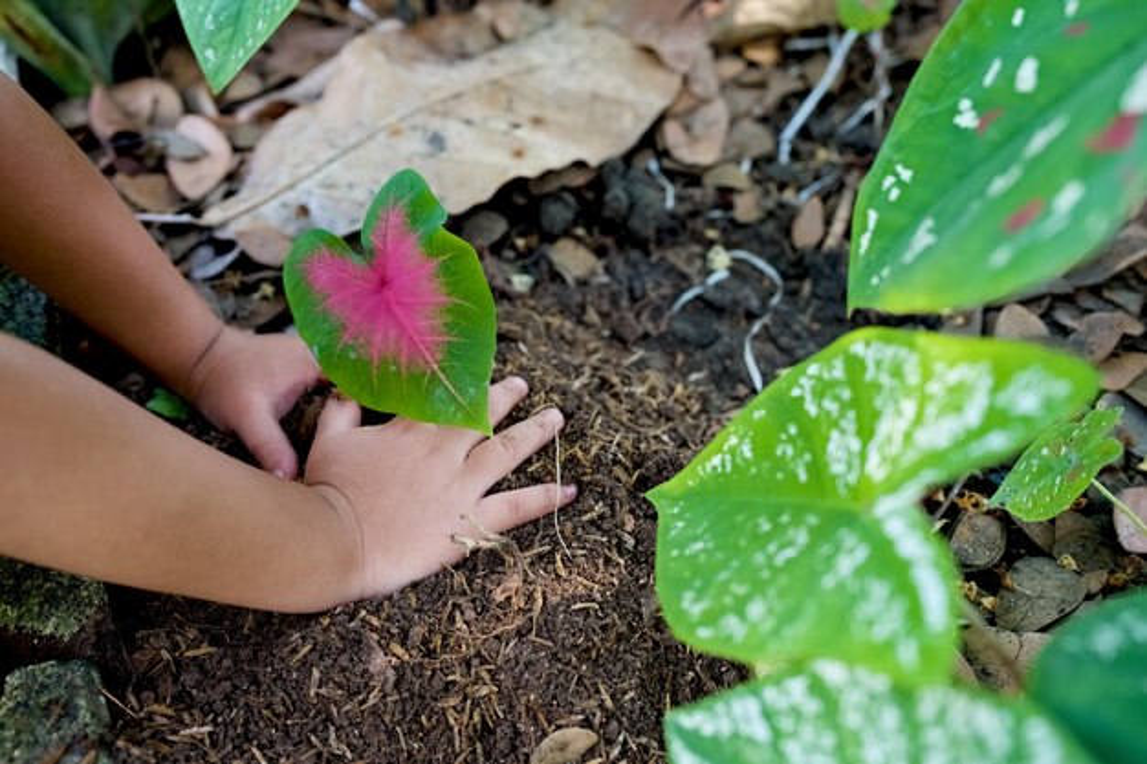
Depth estimate for the pink and green leaf seen at 398,310, please.
790 mm
Tell me if the point at 686,343 is farther away than the small stick seen at 557,491. Yes or no?
yes
The thin white root seen at 816,96 is how far from the camera?
1052 mm
